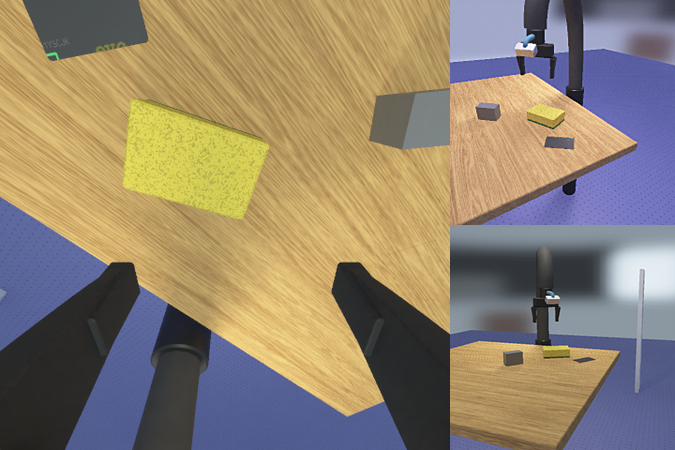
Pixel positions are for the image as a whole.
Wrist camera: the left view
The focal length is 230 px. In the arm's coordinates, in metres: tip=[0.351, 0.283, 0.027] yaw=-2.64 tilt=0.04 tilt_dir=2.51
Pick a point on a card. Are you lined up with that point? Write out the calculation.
Card: at (85, 25)
Spot straight below the gripper: (233, 194)
Offset right in the picture ≈ -0.115 m
Offset up in the picture ≈ 0.128 m
Picture right, in the arm's axes = (cos(yaw), sin(yaw)) = (cos(-2.64), sin(-2.64)) = (-0.877, -0.481)
Picture up, in the arm's axes = (-sin(yaw), cos(yaw)) = (0.481, -0.877)
Move = offset right * picture right + offset up * picture up = -0.115 * (-0.877, -0.481) + 0.128 * (0.481, -0.877) = (0.162, -0.057) m
Goal = tip + move = (0.351, 0.283) + (0.162, -0.057) = (0.513, 0.226) m
Distance to move = sqrt(0.162^2 + (-0.057)^2) = 0.172 m
Lined up (within 0.02 m)? 0.172 >= 0.02, so no
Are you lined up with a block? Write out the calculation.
Block: at (439, 116)
Spot straight below the gripper: (233, 194)
Offset right in the picture ≈ 0.152 m
Offset up in the picture ≈ 0.064 m
Picture right, in the arm's axes = (cos(yaw), sin(yaw)) = (cos(-2.64), sin(-2.64)) = (-0.877, -0.481)
Picture up, in the arm's axes = (-sin(yaw), cos(yaw)) = (0.481, -0.877)
Move = offset right * picture right + offset up * picture up = 0.152 * (-0.877, -0.481) + 0.064 * (0.481, -0.877) = (-0.103, -0.129) m
Goal = tip + move = (0.351, 0.283) + (-0.103, -0.129) = (0.248, 0.154) m
Distance to move = sqrt((-0.103)^2 + (-0.129)^2) = 0.165 m
Lined up (within 0.02 m)? 0.165 >= 0.02, so no
